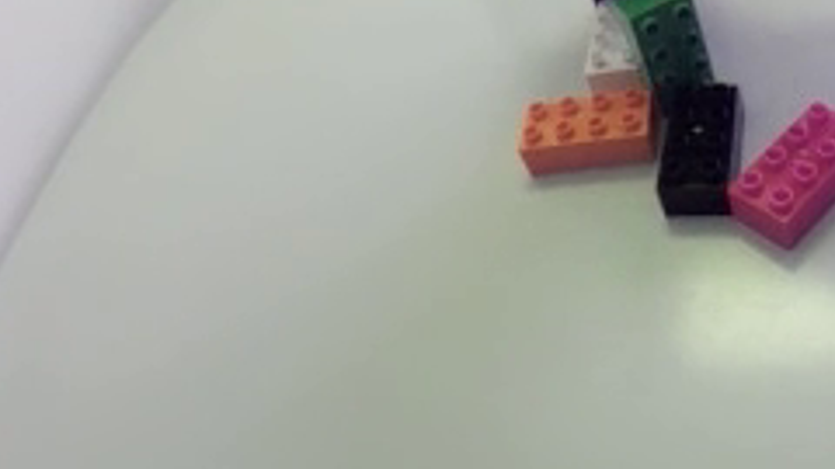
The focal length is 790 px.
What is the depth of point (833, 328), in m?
0.29
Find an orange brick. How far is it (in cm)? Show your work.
Location: (589, 130)
Edges: (518, 141), (653, 123)
Span in pixels = √((653 − 518)² + (141 − 123)²) = 136 px
True span ≈ 6.4 cm
Distance from the camera = focal length × true span / span in pixels = 790 × 6.4 / 136 = 37.2 cm
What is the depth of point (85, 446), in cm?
40.9
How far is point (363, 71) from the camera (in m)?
0.49
